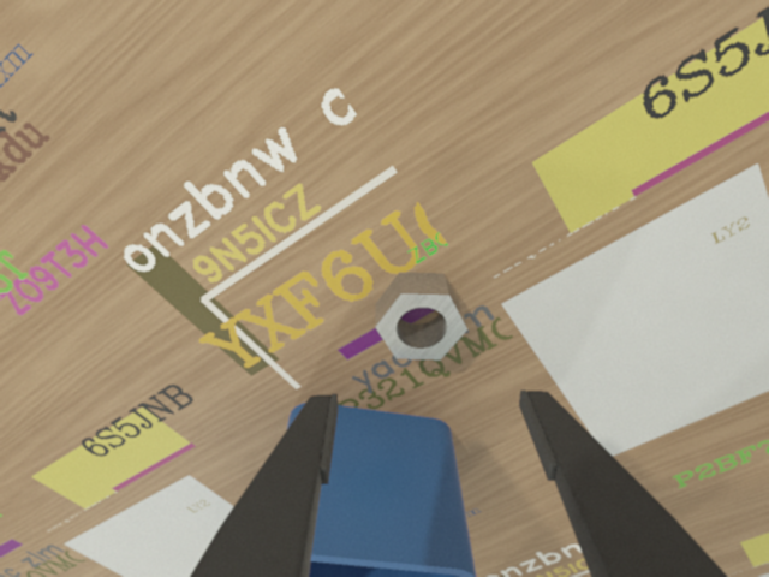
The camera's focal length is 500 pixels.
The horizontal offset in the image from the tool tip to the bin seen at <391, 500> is 1.0 centimetres to the left.
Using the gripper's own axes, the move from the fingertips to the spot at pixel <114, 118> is 10.5 centimetres to the left, 6.7 centimetres up and 6.7 centimetres forward.
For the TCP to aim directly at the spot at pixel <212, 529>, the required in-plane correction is 11.5 centimetres to the left and 16.7 centimetres down.
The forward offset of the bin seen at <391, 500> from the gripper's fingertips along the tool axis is 3.6 centimetres.
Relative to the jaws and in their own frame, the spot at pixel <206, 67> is 7.1 centimetres to the left, 8.3 centimetres up and 6.6 centimetres forward.
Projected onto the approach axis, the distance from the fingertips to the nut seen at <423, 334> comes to 7.2 centimetres.
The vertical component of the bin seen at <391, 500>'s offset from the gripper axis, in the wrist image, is 7.9 centimetres down.
